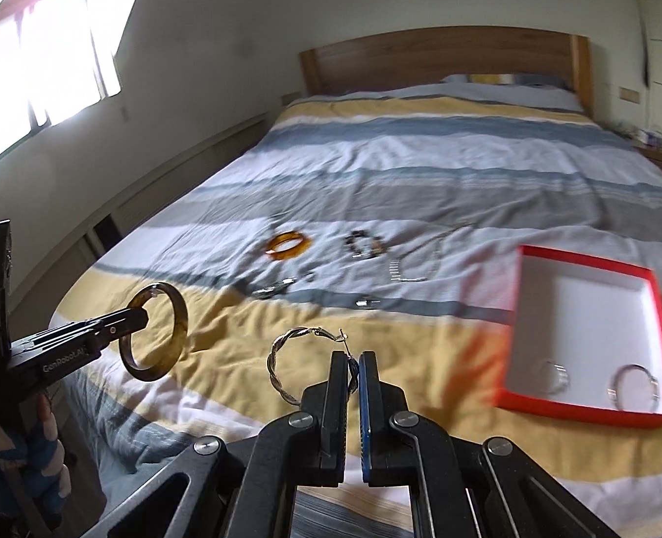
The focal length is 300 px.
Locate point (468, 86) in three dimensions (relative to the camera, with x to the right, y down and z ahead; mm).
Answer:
(696, -970, 1257)

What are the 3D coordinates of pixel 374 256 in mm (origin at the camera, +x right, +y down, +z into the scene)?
(65, -18, 445)

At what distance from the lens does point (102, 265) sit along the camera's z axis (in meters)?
0.711

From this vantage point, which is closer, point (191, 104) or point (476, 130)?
point (476, 130)

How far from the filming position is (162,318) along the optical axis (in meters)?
0.456

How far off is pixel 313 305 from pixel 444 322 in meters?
0.169

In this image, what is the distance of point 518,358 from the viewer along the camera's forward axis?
0.257 meters

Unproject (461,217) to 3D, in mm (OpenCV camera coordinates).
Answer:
(221, -90, 476)

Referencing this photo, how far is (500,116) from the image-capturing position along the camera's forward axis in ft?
3.341

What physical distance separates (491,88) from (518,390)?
155.6 cm

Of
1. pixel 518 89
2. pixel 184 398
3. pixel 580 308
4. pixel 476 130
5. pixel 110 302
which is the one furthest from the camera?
pixel 518 89

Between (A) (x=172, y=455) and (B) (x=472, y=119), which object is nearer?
(A) (x=172, y=455)

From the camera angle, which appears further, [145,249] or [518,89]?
[518,89]

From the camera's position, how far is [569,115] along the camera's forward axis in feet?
3.070

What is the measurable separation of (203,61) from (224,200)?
1447mm

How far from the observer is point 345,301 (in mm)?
384

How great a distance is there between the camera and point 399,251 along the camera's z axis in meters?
0.443

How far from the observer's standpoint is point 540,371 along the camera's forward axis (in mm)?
238

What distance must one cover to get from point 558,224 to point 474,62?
4.967 ft

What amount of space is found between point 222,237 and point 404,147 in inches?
22.82

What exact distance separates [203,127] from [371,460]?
80.41 inches

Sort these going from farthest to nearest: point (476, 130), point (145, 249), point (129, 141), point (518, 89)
point (129, 141)
point (518, 89)
point (476, 130)
point (145, 249)

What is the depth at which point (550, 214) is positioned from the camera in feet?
1.360
